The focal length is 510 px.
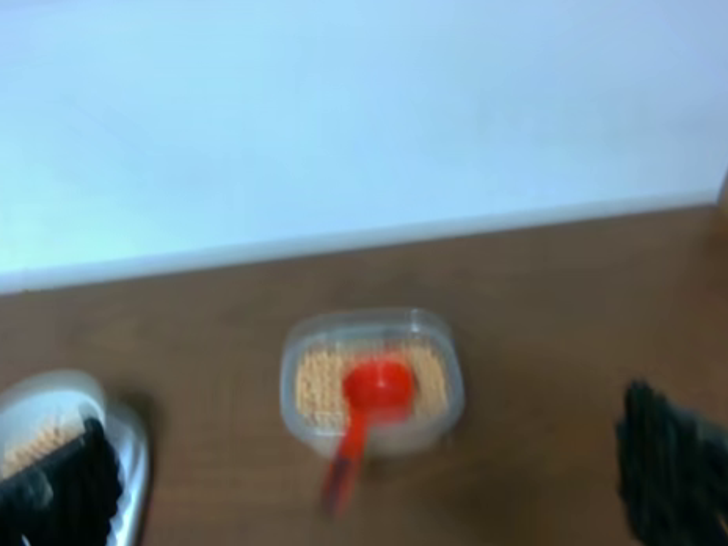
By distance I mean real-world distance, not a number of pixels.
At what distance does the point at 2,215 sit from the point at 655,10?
0.80 m

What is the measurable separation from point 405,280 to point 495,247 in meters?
0.13

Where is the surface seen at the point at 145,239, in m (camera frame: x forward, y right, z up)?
(0.674, -0.294, 0.045)

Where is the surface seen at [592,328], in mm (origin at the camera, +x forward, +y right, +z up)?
(561, 249, -61)

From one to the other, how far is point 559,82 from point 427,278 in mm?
271

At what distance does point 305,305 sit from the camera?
60.9cm

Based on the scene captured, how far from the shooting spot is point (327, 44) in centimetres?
52.7

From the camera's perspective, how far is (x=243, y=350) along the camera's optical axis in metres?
0.56

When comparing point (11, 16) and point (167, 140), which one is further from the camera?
point (167, 140)

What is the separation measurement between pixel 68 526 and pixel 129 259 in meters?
0.67

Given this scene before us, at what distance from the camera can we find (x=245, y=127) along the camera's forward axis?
58.1 cm

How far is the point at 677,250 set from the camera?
0.64 metres

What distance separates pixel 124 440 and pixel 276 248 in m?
0.32

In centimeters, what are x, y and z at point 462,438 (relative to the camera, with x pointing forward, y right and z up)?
(47.5, 9.1, -15.3)

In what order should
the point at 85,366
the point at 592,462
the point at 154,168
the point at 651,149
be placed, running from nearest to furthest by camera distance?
the point at 592,462, the point at 85,366, the point at 154,168, the point at 651,149

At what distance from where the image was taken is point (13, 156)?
571 millimetres

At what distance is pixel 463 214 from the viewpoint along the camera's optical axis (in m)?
0.70

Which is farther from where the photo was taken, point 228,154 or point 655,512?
point 228,154

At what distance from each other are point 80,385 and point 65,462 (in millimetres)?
442

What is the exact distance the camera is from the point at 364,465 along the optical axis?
46.1 centimetres

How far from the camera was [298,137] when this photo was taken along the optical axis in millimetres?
596

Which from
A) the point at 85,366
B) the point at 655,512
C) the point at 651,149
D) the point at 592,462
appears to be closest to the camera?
the point at 655,512

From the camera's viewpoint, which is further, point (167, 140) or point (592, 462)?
point (167, 140)
